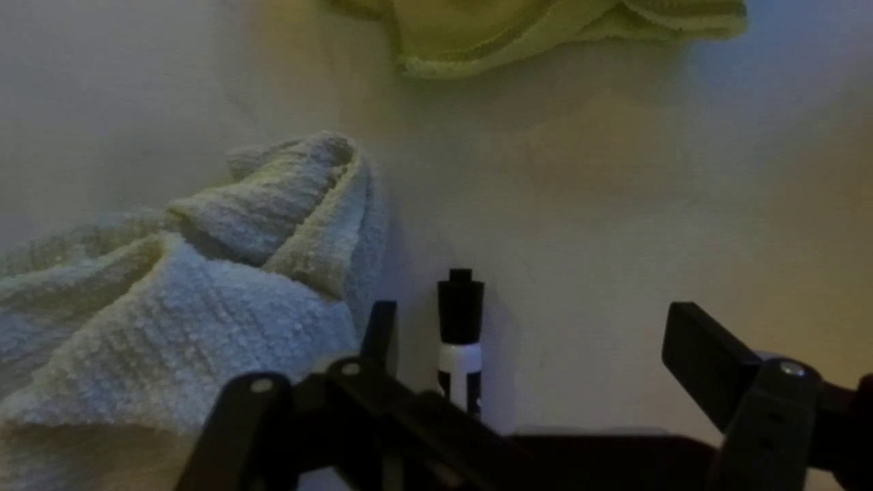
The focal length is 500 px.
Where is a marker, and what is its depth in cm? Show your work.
Position in the image: (459, 292)
Edges: (441, 343), (478, 344)
Apparent size = √((478 − 441)² + (344 − 343)²) = 37 px
True size ≈ 1.4 cm
Depth = focal length × true size / apparent size = 500 × 1.4 / 37 = 18.9 cm
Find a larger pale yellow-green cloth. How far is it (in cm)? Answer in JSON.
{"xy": [455, 36], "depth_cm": 18.9}
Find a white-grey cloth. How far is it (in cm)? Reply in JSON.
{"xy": [195, 292], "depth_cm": 14.4}
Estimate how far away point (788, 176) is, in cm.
20.8
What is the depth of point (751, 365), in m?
0.12
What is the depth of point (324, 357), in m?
0.16
